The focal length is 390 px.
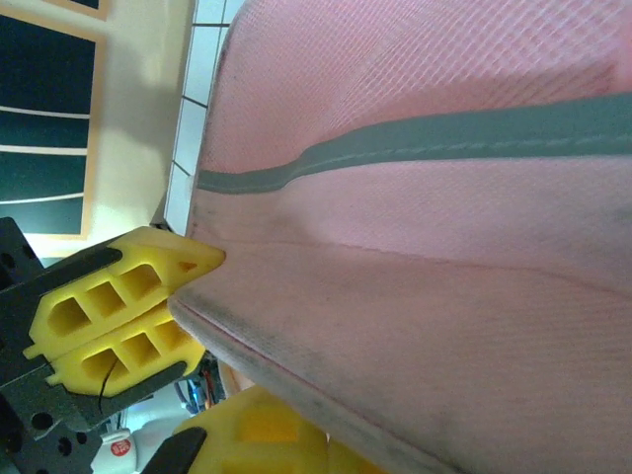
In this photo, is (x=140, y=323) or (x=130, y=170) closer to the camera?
(x=140, y=323)

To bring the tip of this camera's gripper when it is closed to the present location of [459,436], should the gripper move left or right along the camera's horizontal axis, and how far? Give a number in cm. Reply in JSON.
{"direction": "right", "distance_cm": 1.9}

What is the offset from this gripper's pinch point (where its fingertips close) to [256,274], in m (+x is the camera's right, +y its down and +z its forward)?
(-0.021, -0.024, 0.028)

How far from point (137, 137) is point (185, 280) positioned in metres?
0.60

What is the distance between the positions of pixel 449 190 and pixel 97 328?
115mm

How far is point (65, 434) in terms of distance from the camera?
14.3 centimetres

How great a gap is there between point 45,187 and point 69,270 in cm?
59.6

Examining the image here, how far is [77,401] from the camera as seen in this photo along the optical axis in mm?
126

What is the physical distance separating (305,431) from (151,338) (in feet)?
0.29

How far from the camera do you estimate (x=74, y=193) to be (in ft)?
2.06

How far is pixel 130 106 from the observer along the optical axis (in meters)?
0.62

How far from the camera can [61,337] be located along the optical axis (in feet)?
0.40

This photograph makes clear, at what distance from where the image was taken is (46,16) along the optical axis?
1.717 ft

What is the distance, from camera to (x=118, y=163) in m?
0.65

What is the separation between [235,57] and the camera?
7.01 inches

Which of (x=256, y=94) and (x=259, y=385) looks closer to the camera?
(x=259, y=385)

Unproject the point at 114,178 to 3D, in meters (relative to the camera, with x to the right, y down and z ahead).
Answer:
(-0.339, -0.106, 0.652)

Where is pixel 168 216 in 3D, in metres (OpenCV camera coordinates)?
(-0.240, -0.040, 0.634)

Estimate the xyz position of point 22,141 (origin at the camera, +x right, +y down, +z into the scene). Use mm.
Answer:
(-428, -145, 563)

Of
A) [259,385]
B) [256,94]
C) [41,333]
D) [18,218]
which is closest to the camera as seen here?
[259,385]

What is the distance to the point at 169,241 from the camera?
0.14 metres

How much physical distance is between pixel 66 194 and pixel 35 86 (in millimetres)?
162

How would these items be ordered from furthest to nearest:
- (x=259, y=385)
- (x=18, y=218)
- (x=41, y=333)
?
(x=18, y=218)
(x=41, y=333)
(x=259, y=385)

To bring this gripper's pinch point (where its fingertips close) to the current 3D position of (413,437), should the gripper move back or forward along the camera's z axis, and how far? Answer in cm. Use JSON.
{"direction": "back", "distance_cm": 3.5}

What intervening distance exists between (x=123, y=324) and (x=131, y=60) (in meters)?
0.60

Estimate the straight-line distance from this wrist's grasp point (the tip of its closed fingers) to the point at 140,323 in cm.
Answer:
7.2

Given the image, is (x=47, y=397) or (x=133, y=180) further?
(x=133, y=180)
